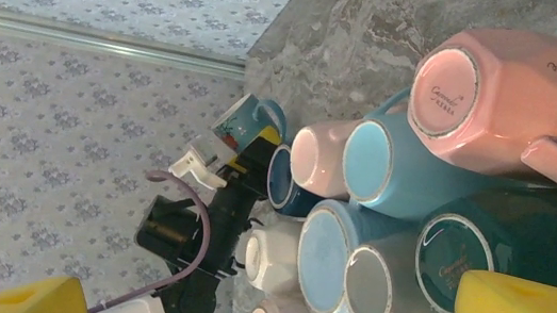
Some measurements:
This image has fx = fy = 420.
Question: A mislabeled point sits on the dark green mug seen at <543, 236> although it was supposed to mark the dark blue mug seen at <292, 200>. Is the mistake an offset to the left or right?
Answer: right

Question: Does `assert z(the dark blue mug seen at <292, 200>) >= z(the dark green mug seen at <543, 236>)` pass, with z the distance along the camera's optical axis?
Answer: yes

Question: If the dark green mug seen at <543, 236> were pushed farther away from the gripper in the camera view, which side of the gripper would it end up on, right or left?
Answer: right

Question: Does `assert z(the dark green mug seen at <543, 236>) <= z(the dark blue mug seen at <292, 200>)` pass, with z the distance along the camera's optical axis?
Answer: yes

